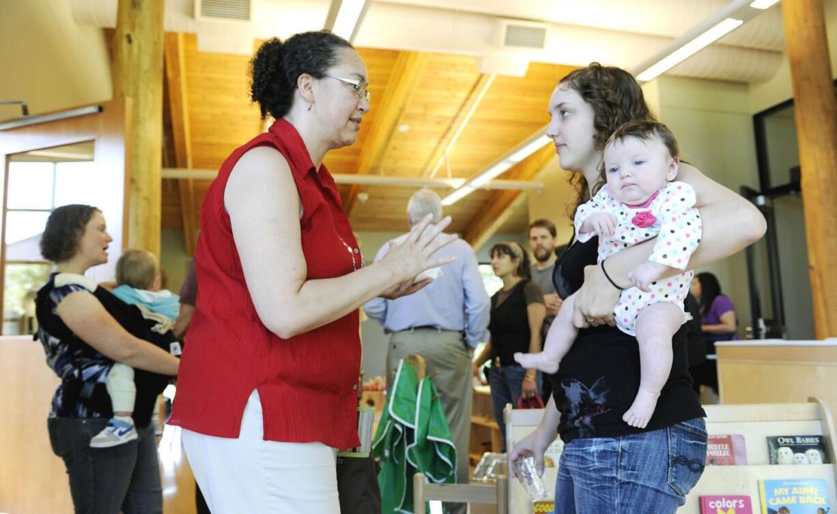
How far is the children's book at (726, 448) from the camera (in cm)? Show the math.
Edges: (707, 450), (746, 450)
Actual size ~ 11.4 cm
Size in pixels = 746 - 707 = 39 px
Focal length ~ 720 px
Depth = focal length * actual size / size in pixels = 720 * 11.4 / 39 = 210.5 cm
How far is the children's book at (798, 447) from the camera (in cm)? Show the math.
Edges: (768, 450), (827, 449)
Actual size ~ 17.5 cm
Size in pixels = sqrt((827 - 768)**2 + (450 - 449)**2) = 59 px
Depth = focal length * actual size / size in pixels = 720 * 17.5 / 59 = 213.6 cm
